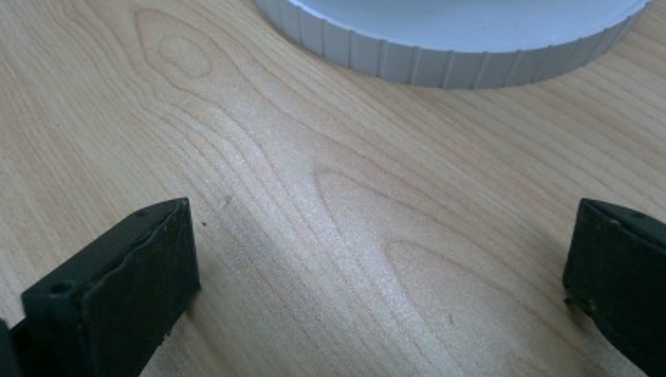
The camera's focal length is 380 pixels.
The picture puts the spot at (160, 225) at a depth of 0.071 m.
The camera sees the spot at (402, 335) at a depth of 0.089 m.
The estimated depth of the spot at (559, 153) from the camera is 0.109 m.
